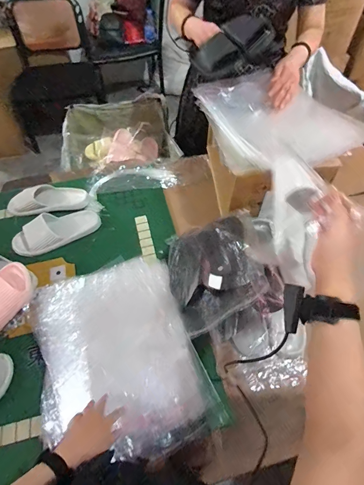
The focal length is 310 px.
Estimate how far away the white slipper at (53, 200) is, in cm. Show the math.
Edge pixels: (7, 205), (89, 197)
Actual span across the view ≈ 28.0 cm
Span in pixels = sqrt((89 - 7)^2 + (205 - 197)^2) = 82 px
Depth = focal length * actual span / span in pixels = 310 * 28.0 / 82 = 105.9 cm
